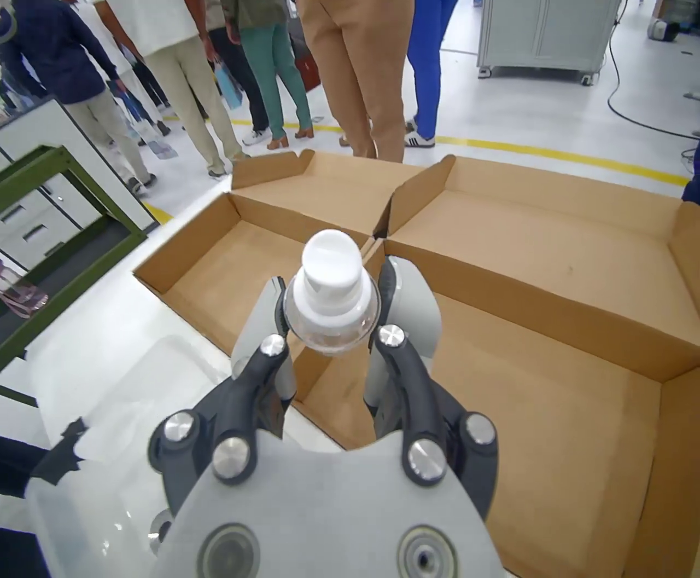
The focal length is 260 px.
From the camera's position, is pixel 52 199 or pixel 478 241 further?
pixel 52 199

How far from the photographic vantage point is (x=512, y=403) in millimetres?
243

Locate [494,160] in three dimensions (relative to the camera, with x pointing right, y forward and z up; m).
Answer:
(0.902, 1.469, 0.688)

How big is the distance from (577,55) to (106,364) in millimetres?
3133

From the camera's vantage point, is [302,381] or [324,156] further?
[324,156]

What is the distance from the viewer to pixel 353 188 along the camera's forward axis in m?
0.513

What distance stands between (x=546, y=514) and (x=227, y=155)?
230.8 cm

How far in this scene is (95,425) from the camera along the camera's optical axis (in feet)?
0.777

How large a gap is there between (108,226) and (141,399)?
1108 mm

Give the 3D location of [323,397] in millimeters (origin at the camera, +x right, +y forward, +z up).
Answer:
(-19, 289, -133)

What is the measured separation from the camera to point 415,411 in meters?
0.067

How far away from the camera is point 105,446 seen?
0.250m

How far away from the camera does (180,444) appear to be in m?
0.064

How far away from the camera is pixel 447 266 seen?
11.46 inches

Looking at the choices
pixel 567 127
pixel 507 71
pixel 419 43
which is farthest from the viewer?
pixel 507 71

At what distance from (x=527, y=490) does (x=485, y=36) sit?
2976 millimetres

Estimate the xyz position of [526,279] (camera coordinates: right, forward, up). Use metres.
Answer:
(0.183, 0.247, -0.001)

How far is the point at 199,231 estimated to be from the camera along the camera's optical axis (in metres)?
0.463

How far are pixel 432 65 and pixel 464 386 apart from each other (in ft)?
5.356

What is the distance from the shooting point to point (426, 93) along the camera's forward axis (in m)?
1.404

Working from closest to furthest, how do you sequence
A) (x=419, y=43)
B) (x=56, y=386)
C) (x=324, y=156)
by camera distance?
(x=56, y=386) → (x=324, y=156) → (x=419, y=43)

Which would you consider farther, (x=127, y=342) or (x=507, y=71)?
(x=507, y=71)

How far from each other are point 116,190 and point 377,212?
74.36 inches
